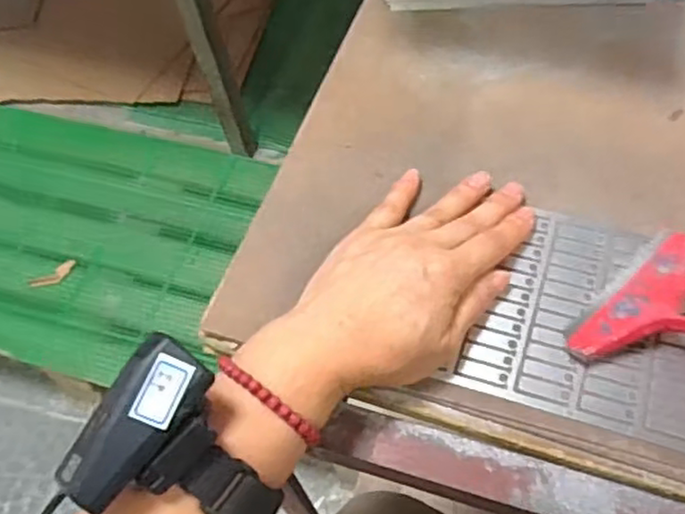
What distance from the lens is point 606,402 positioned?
340 millimetres

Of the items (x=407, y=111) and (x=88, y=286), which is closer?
(x=407, y=111)

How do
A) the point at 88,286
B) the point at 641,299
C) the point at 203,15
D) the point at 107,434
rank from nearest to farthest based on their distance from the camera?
the point at 107,434 < the point at 641,299 < the point at 203,15 < the point at 88,286

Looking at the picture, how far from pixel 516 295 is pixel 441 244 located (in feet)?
0.178

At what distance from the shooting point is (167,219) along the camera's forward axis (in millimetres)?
1267

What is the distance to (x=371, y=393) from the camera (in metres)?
0.364

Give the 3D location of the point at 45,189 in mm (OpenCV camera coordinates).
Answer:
(-546, -124, 1298)

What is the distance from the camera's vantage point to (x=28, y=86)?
1.551 metres

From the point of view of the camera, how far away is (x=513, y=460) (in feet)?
1.129

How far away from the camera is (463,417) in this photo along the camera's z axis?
35.2 centimetres

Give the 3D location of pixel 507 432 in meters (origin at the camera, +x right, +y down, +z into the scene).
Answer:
(0.085, 0.090, 0.345)

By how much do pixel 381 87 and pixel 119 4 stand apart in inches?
50.78

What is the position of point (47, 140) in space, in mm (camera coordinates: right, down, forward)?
(-572, -227, 1368)

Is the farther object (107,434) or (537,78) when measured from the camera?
(537,78)

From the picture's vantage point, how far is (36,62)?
5.151 ft

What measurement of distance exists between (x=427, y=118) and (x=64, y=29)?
1.395m

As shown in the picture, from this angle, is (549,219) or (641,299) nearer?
(641,299)

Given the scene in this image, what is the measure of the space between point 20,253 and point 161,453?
1.077m

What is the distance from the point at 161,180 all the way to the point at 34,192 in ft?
0.742

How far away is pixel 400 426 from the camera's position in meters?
0.360

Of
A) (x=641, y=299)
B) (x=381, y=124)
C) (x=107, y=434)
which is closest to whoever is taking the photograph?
(x=107, y=434)

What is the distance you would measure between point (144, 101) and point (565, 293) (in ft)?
4.084

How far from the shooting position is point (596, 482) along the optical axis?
33.2 cm
